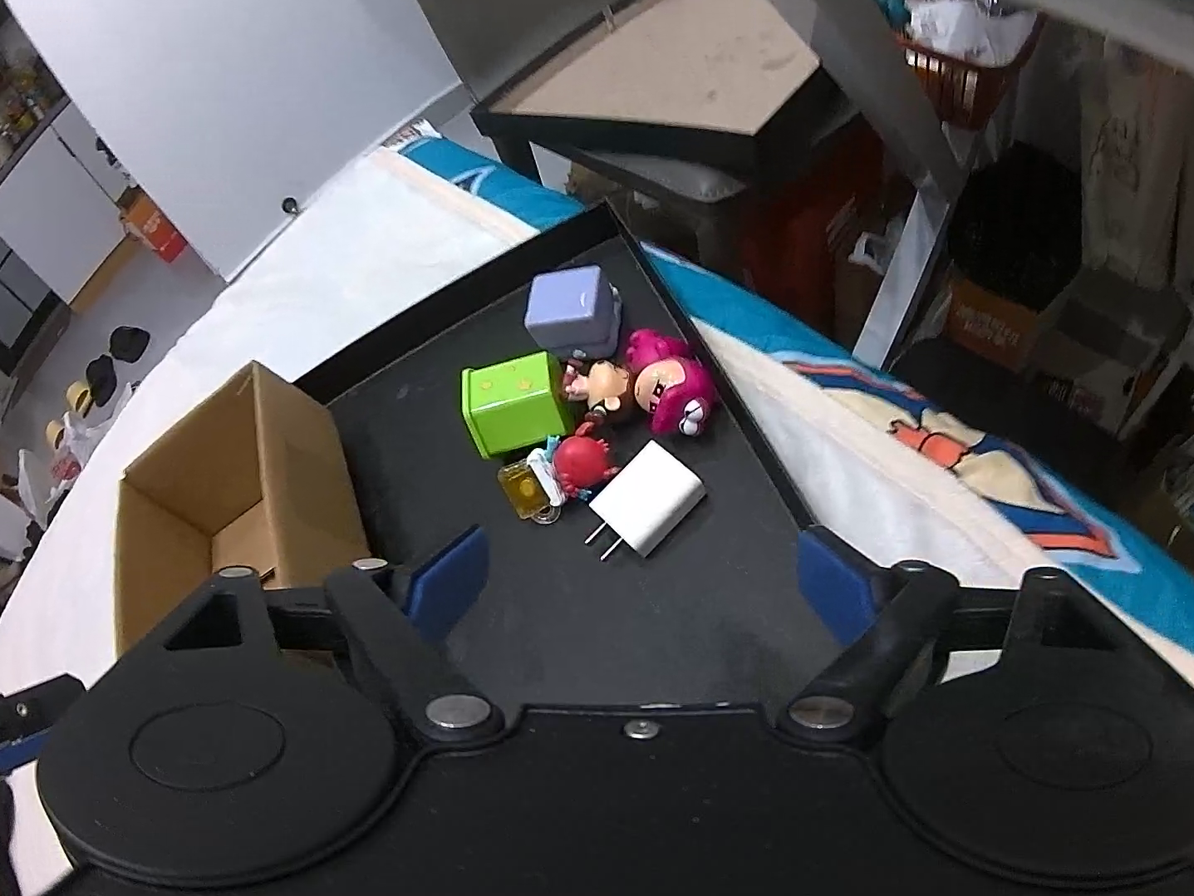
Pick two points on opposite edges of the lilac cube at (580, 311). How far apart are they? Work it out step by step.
Real size ≈ 5.2 cm
Endpoints: (526, 309), (621, 313)
Size in pixels = √((621 − 526)² + (313 − 309)²) = 95 px
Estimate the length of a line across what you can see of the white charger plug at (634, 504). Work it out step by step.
Real size ≈ 3.6 cm
Endpoints: (610, 481), (667, 535)
Size in pixels = √((667 − 610)² + (535 − 481)²) = 79 px
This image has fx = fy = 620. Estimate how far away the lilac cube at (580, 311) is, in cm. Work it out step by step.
Depth = focal length × real size / size in pixels = 620 × 5.2 / 95 = 33.9 cm
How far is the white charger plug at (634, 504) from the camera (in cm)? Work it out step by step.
Depth = focal length × real size / size in pixels = 620 × 3.6 / 79 = 28.3 cm
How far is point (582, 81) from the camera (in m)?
0.587
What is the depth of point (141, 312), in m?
1.502
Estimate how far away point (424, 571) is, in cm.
9.7
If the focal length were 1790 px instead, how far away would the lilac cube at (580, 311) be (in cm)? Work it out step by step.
Depth = focal length × real size / size in pixels = 1790 × 5.2 / 95 = 98.0 cm
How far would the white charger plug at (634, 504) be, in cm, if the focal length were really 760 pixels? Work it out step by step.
Depth = focal length × real size / size in pixels = 760 × 3.6 / 79 = 34.6 cm
